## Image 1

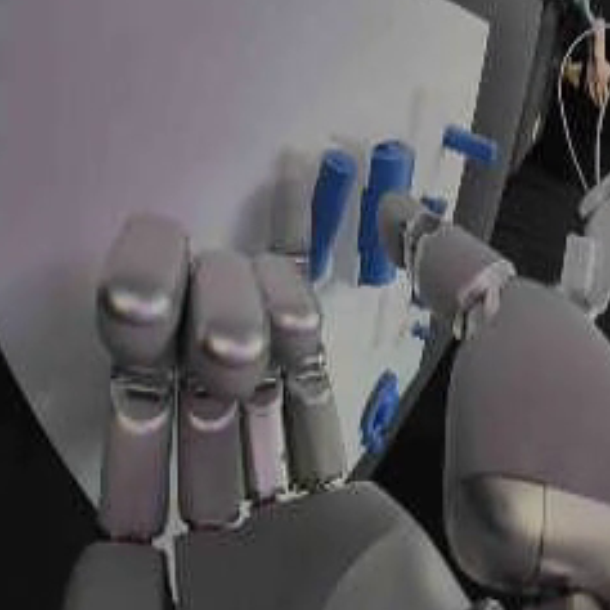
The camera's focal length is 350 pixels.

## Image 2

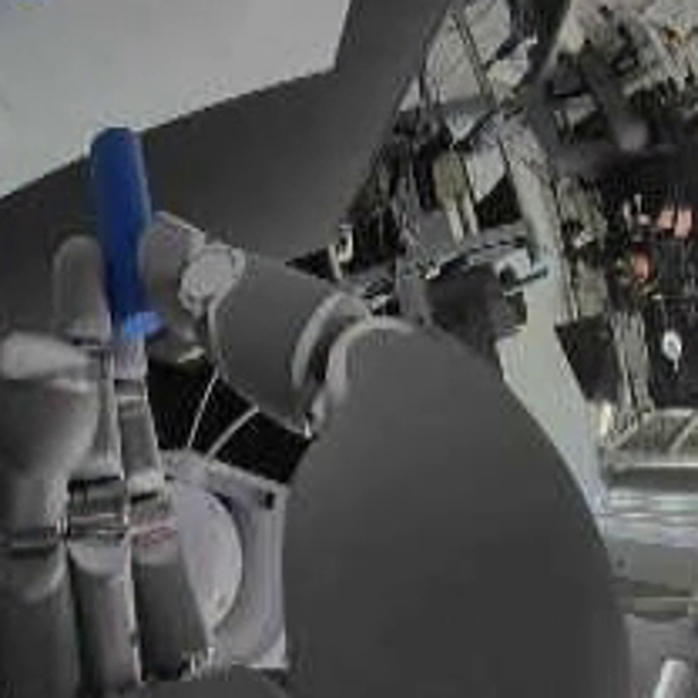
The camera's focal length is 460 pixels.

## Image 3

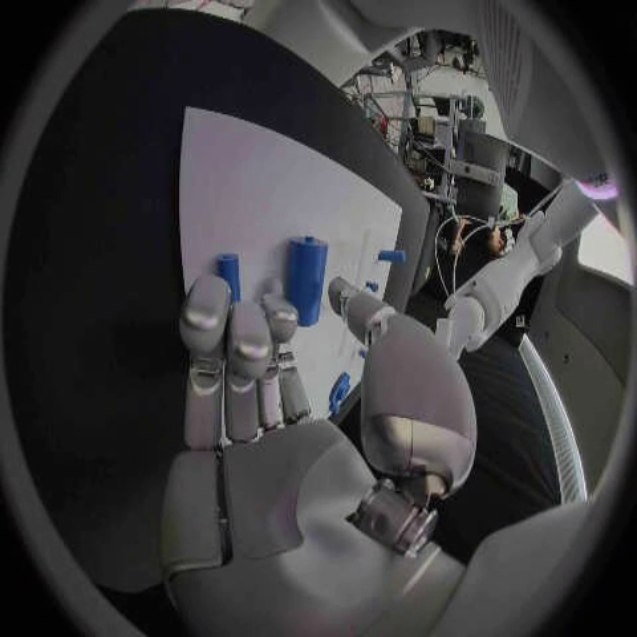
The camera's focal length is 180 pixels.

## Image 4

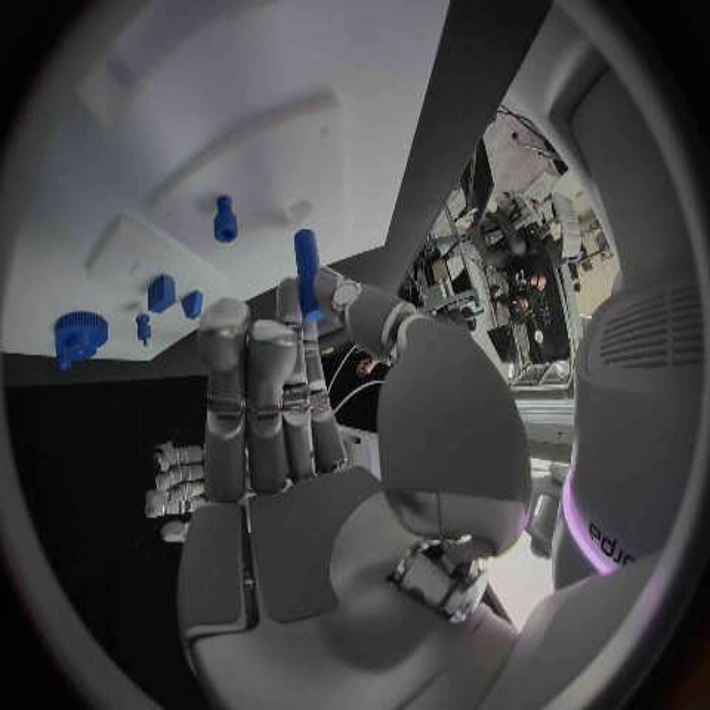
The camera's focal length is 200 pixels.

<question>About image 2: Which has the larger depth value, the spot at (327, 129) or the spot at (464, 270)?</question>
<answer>The spot at (464, 270)</answer>
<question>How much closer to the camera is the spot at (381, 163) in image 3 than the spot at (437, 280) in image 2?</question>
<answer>121.7 centimeters</answer>
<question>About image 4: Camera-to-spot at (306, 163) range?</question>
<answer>9.1 centimeters</answer>
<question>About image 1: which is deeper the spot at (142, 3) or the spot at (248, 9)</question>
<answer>The spot at (248, 9)</answer>
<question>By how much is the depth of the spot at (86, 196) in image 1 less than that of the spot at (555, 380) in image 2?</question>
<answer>289.8 centimeters</answer>
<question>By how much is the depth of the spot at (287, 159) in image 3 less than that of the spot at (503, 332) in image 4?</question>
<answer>225.8 centimeters</answer>
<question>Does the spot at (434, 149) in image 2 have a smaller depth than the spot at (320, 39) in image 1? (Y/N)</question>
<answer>N</answer>
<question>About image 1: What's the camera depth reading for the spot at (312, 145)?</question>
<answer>14.6 centimeters</answer>
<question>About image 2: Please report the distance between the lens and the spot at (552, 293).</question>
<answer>297.5 centimeters</answer>
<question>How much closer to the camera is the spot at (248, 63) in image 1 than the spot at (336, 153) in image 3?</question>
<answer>4.5 centimeters</answer>
